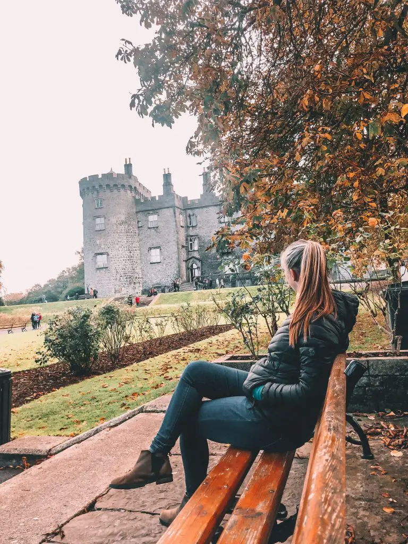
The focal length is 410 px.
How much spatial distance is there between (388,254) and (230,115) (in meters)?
3.91

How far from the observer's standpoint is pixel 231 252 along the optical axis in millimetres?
5828

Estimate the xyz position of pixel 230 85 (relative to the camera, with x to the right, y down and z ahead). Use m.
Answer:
(0.37, -2.61, 5.77)

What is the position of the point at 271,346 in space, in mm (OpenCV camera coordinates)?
(363, 403, 2230)

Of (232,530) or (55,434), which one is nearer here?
(232,530)

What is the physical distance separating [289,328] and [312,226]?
3.07 metres

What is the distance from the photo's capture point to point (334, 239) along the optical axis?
19.2 feet

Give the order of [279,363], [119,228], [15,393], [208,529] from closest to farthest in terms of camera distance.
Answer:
1. [208,529]
2. [279,363]
3. [15,393]
4. [119,228]

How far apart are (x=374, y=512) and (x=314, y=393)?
1.04m

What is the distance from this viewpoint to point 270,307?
6961 mm

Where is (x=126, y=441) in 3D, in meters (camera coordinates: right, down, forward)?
(-0.77, 1.69, 4.11)

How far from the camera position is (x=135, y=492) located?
303cm

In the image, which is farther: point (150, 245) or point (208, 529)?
point (150, 245)

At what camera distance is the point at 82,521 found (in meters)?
2.63

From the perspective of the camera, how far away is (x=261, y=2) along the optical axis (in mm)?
5191

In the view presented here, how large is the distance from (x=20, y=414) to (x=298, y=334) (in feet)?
18.1

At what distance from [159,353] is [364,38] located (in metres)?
8.12

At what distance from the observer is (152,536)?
2.38 m

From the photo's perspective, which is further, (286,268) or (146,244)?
(146,244)

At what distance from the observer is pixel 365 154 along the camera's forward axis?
5.79 m

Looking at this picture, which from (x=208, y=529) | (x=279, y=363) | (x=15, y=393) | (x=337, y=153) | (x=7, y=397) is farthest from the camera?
(x=15, y=393)

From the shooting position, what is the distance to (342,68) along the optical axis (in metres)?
6.28

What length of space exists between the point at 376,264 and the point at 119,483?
16.7 ft
